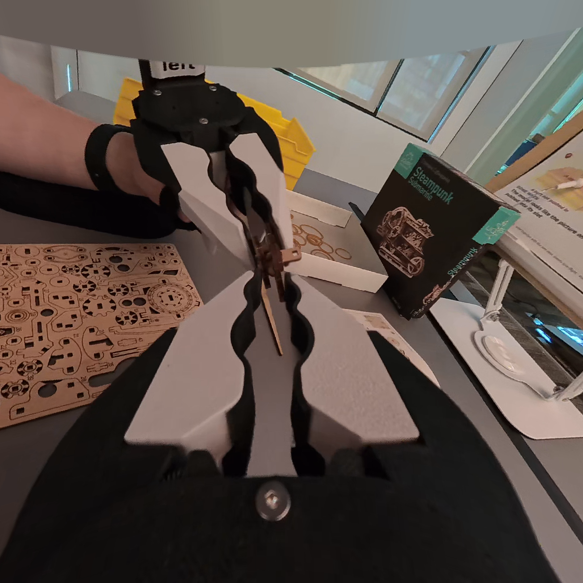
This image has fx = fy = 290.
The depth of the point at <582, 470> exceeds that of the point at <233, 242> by 17.1 centimeters.
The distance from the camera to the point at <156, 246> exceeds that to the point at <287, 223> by 13.6 centimeters.
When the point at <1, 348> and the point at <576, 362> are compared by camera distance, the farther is the point at <576, 362>.
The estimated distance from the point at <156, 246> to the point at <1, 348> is 16.4 centimeters.
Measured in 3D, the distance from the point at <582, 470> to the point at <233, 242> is 45.0 centimeters.
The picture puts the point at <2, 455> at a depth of 14.6 centimeters.
